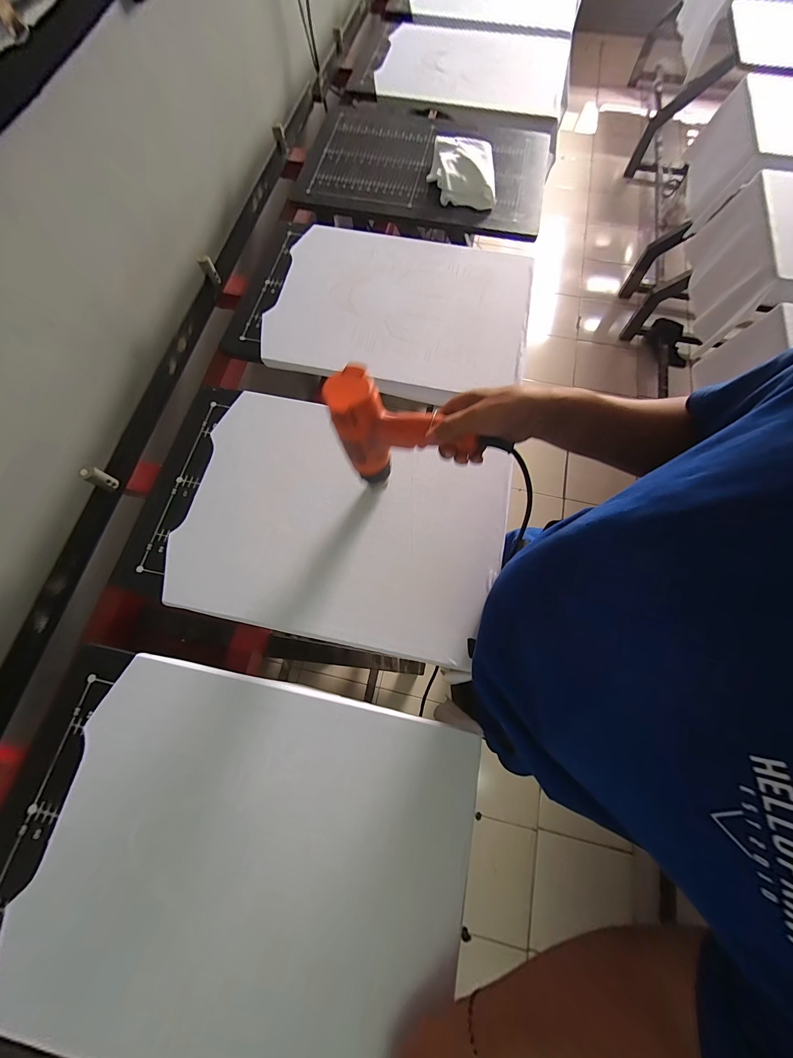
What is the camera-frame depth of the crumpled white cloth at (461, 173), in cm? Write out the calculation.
Edge pixels: (461, 137), (461, 207)
Real size across the line of sight ≈ 17.1 cm
Apparent size = 207 − 137 = 70 px
Focal length ≈ 350 px
Depth = focal length × real size / apparent size = 350 × 17.1 / 70 = 85.5 cm
